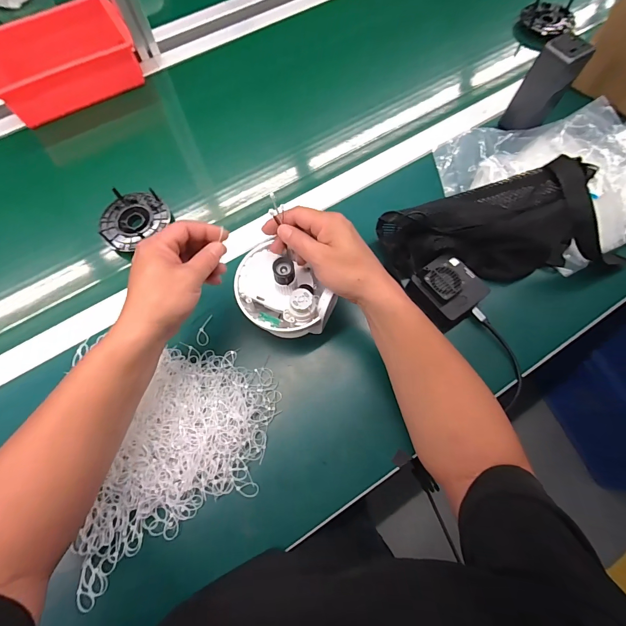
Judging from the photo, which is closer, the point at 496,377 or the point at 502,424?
the point at 502,424

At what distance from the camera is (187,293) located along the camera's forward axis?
1.028 feet

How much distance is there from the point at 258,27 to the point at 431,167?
1.636 ft

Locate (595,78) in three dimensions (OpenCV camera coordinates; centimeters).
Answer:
(43.1, -36.1, 51.6)

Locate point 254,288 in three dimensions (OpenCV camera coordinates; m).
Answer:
(-0.070, -0.029, 0.390)

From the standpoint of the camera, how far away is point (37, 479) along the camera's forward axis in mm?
251

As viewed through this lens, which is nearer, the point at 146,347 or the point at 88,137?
the point at 146,347

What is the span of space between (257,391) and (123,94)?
61.2 cm

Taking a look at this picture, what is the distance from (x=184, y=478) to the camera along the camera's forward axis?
0.369m

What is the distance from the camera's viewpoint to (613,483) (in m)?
0.927

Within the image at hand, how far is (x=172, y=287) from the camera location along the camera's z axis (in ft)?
0.995

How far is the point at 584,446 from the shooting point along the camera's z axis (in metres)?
0.978

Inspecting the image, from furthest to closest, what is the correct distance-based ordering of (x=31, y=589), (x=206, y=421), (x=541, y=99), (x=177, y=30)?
1. (x=177, y=30)
2. (x=541, y=99)
3. (x=206, y=421)
4. (x=31, y=589)

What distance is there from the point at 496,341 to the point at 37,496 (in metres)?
0.491

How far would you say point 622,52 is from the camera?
1.586 ft

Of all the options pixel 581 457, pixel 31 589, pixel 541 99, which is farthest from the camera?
pixel 581 457

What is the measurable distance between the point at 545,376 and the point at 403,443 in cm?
86.8

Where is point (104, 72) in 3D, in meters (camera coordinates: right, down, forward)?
(-0.363, -0.417, 0.559)

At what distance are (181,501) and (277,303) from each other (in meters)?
0.243

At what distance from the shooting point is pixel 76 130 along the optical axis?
2.019ft

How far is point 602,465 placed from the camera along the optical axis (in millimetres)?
942

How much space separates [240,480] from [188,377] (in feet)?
0.436

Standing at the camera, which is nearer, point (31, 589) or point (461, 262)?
point (31, 589)
